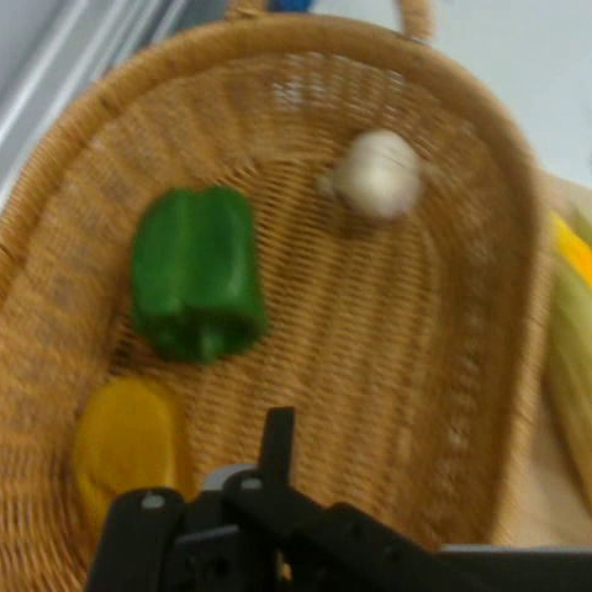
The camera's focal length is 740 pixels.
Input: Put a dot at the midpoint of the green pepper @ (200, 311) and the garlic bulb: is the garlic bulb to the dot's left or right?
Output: right
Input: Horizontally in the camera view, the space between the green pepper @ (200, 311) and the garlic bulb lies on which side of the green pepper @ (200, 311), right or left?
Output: right
